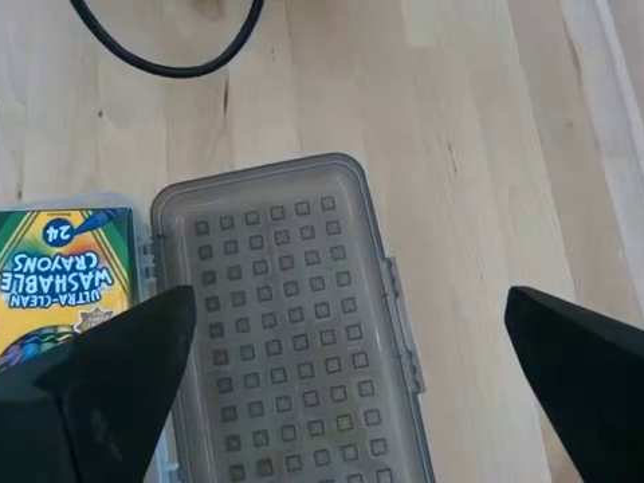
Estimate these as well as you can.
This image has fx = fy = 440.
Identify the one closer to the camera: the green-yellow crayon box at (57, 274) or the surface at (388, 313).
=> The green-yellow crayon box at (57, 274).
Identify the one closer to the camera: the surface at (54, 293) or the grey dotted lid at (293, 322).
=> The surface at (54, 293).
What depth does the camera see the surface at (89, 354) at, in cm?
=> Approximately 6.9cm.
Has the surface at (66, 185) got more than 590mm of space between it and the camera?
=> No.
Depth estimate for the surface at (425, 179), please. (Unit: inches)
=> Approximately 12.8in.
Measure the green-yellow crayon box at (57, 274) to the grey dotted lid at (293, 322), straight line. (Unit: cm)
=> Approximately 13.6cm.
